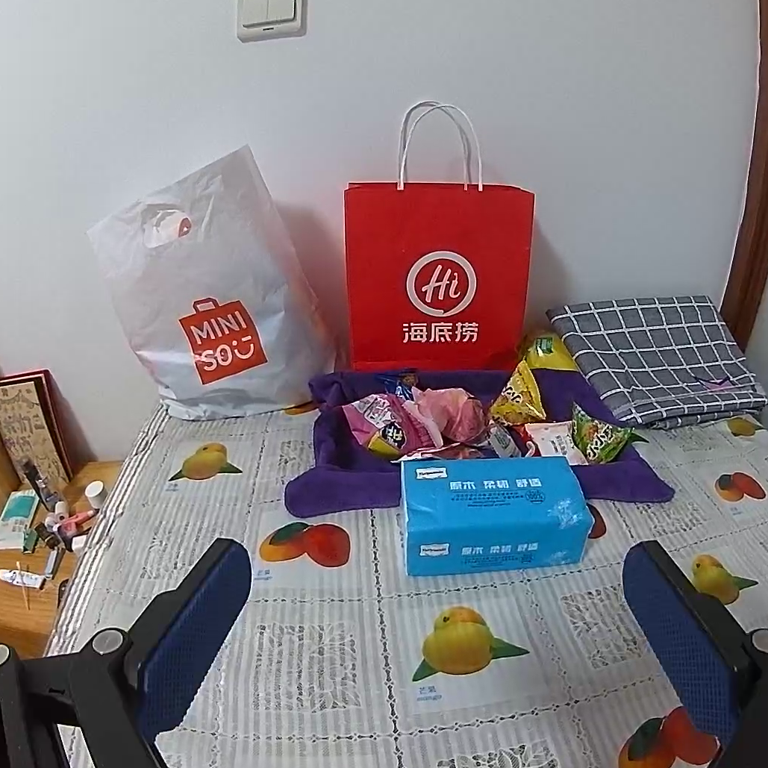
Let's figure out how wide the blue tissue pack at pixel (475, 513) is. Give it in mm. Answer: 98 mm
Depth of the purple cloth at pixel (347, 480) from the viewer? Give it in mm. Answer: 417 mm
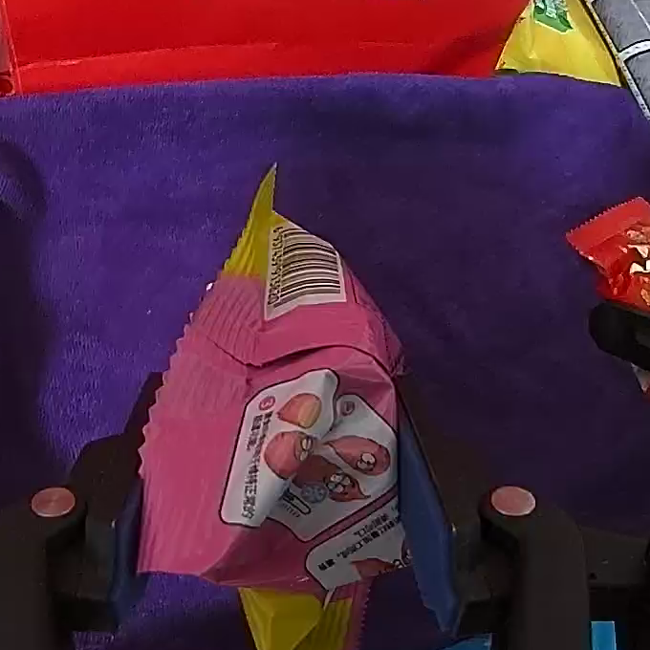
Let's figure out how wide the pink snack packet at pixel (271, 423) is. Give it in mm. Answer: 39 mm
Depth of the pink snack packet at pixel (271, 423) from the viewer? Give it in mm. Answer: 88 mm
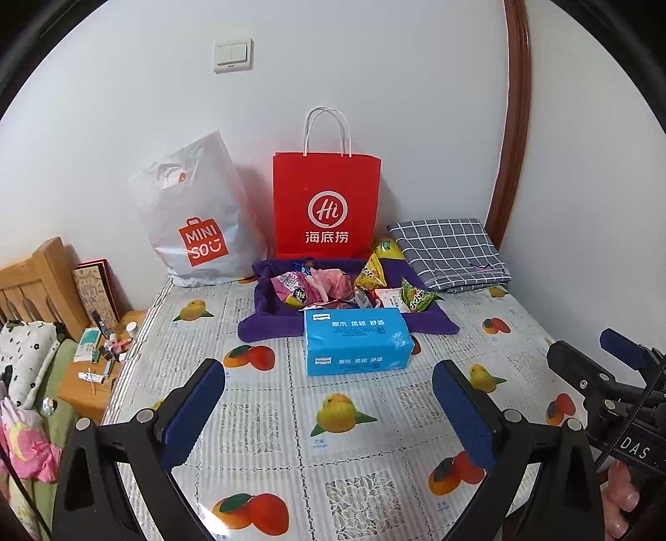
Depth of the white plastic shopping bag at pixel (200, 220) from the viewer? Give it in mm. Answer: 447 mm
